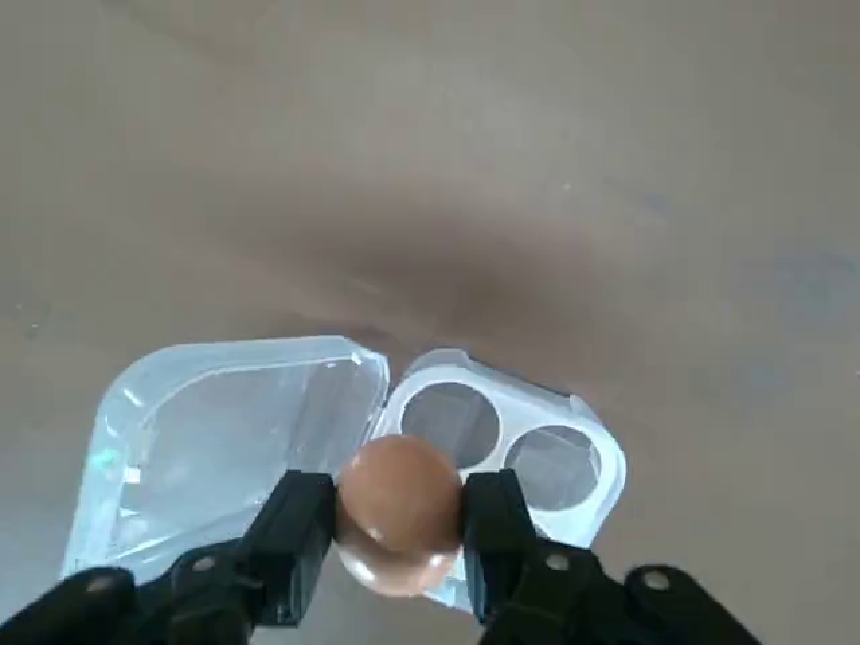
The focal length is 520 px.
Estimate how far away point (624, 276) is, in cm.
22.6
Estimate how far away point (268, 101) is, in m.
0.216
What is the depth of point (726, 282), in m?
0.224
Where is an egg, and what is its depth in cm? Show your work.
Position in the image: (398, 520)
Opposite edges: (399, 436), (399, 597)
Span in pixels = 597 - 436 = 161 px
True span ≈ 4.1 cm
Distance = focal length · true span / span in pixels = 520 · 4.1 / 161 = 13.2 cm
